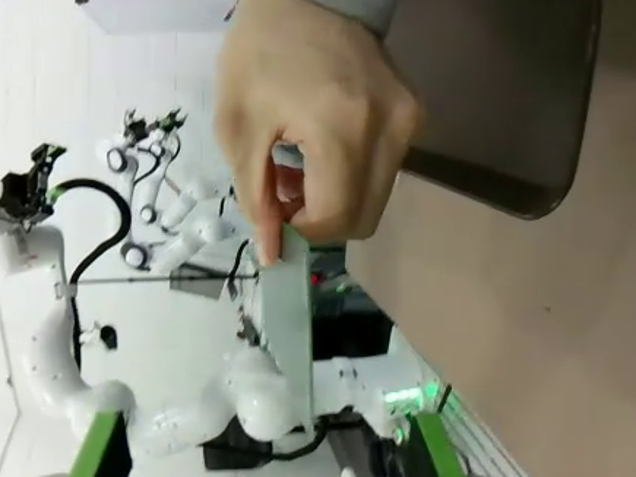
1. What depth does the camera see the spot at (133,325) at?
10.7 ft
2. Depth to the spot at (415,308), please.
2.7 ft
3. From the camera, how far is the spot at (155,79)?
9.8 ft
4. i need the depth for the spot at (316,468)
11.1 ft
5. Give me the range from the camera to the spot at (490,214).
2.1 ft
